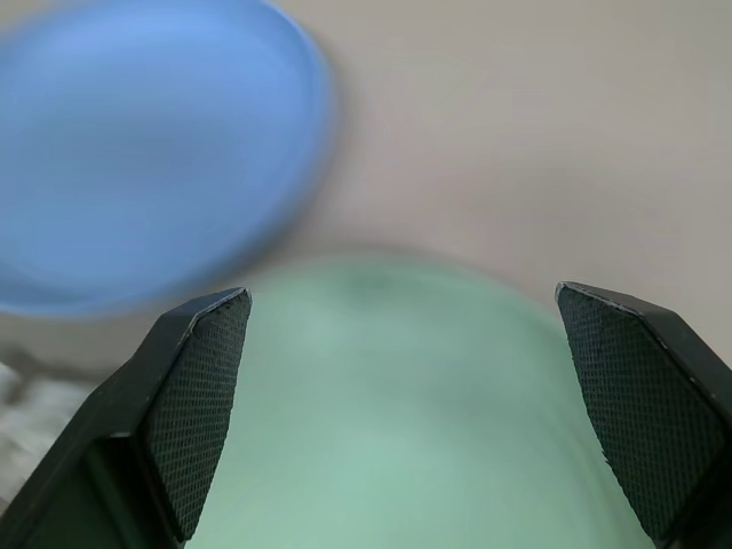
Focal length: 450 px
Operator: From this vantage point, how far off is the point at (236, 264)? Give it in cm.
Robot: 17.4 cm
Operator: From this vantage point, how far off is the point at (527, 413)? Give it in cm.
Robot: 14.7 cm
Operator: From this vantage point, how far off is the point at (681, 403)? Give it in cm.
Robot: 6.3 cm
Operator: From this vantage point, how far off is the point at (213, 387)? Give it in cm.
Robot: 8.0 cm
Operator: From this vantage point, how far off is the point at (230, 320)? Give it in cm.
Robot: 9.1 cm
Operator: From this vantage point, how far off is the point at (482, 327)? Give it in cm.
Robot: 15.6 cm
